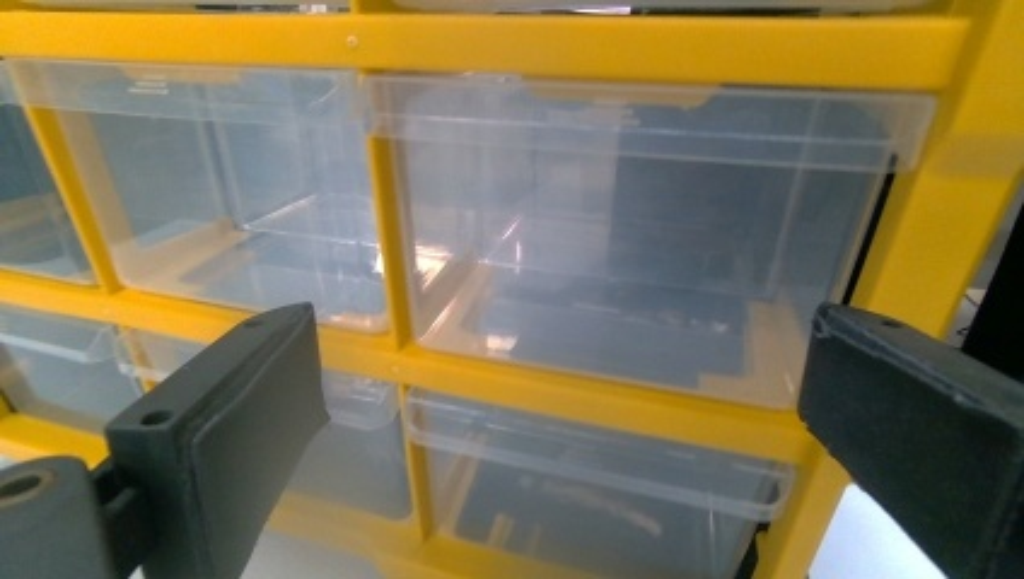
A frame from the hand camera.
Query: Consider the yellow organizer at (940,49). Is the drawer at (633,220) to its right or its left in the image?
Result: left
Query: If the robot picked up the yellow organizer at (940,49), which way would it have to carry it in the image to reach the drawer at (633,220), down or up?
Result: down
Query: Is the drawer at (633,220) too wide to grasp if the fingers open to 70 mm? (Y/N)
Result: Y
